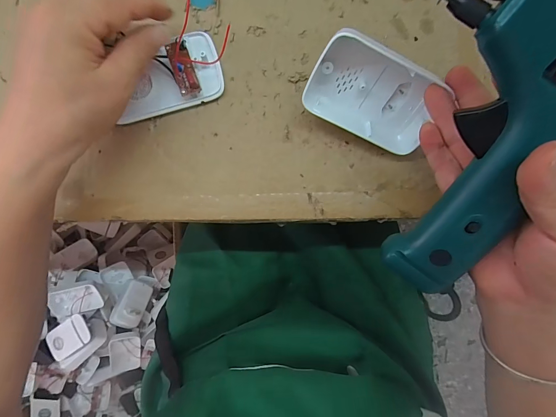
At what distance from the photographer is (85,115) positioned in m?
0.190

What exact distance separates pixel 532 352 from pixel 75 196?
343mm

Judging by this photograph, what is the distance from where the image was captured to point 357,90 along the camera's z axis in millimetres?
246

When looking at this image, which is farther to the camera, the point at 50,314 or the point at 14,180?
the point at 50,314

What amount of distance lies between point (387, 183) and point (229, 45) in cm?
17.4

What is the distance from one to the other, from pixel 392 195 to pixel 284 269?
0.726 feet

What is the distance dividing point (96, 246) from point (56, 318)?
18.4 centimetres

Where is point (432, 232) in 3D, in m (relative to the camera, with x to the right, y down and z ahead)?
(0.094, 0.015, 0.196)

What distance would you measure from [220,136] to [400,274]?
0.565 feet

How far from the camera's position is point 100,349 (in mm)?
638

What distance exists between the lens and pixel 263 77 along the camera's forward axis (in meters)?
0.266

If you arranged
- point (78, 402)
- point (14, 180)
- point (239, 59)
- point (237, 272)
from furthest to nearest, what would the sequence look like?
point (78, 402) > point (237, 272) > point (239, 59) > point (14, 180)

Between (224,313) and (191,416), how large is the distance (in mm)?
184

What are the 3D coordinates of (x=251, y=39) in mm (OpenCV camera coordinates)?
(-22, -140, 267)

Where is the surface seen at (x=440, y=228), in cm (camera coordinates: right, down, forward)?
(9.7, 1.2, 19.2)

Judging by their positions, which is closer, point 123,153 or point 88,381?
point 123,153

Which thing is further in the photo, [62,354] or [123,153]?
[62,354]

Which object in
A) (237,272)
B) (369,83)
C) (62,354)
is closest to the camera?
(369,83)

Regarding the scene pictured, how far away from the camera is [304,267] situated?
17.40 inches

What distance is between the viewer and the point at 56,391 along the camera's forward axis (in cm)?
66.4

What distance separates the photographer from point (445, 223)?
0.191 m

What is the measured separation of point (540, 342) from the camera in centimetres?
19.3

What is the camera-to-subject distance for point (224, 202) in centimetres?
26.2
